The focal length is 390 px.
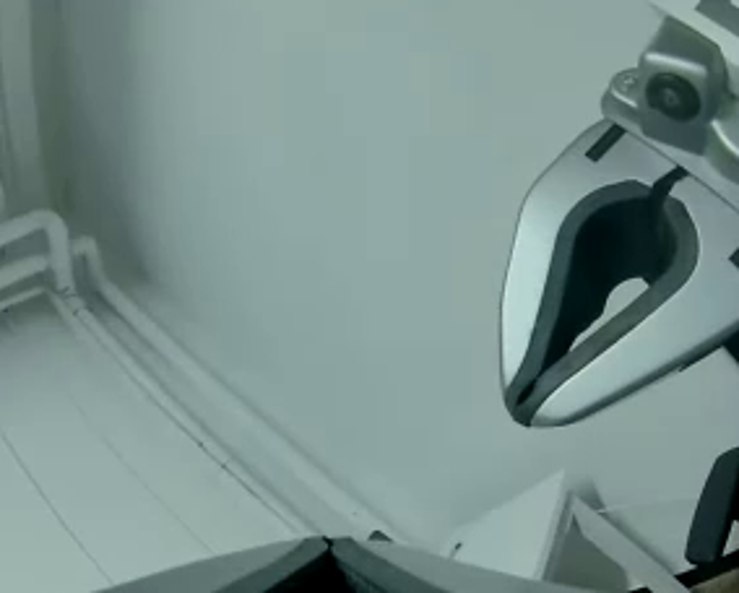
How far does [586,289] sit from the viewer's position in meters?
0.158

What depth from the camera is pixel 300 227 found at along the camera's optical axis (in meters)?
1.098

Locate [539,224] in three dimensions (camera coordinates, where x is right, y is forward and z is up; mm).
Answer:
(66, 150, 28)

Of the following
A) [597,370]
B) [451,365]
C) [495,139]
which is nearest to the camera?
[597,370]

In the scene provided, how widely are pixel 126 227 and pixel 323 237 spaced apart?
1111 mm

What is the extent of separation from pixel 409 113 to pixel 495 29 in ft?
0.814

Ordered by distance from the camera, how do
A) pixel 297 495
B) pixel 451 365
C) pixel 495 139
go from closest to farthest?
pixel 495 139 → pixel 451 365 → pixel 297 495

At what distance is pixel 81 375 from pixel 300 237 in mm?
1057

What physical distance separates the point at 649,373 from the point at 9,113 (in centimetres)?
241.7

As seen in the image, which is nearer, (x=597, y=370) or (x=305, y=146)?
(x=597, y=370)

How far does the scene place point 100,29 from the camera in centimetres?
130.8

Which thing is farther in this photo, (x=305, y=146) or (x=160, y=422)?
(x=160, y=422)

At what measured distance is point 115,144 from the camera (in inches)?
57.31

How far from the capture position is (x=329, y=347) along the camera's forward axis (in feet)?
3.841

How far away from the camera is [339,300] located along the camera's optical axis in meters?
1.102

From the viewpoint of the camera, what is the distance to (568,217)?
144 millimetres

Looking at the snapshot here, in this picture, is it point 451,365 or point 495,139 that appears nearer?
point 495,139

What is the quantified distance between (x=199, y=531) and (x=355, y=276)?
3.131 ft

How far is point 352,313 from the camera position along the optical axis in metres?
1.092

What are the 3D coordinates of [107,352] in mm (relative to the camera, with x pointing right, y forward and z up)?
(-1023, 1333, -203)

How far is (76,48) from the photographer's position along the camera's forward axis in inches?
56.15

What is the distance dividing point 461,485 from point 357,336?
1.767ft

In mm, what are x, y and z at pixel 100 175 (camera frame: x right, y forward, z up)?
(-1245, 1585, 604)
